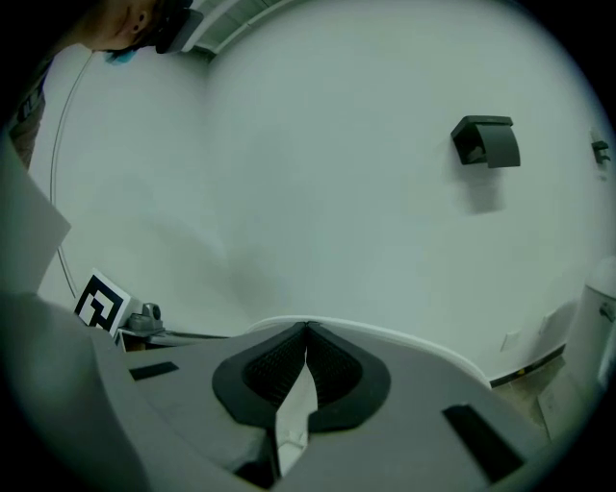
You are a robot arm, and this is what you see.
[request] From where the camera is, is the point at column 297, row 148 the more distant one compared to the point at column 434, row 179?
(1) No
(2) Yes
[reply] 2
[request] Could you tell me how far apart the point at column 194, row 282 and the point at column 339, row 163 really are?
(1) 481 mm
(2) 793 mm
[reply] 2
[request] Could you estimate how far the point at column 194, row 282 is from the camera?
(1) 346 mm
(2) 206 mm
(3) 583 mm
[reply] 3
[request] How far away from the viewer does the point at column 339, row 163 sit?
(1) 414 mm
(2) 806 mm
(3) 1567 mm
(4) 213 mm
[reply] 1
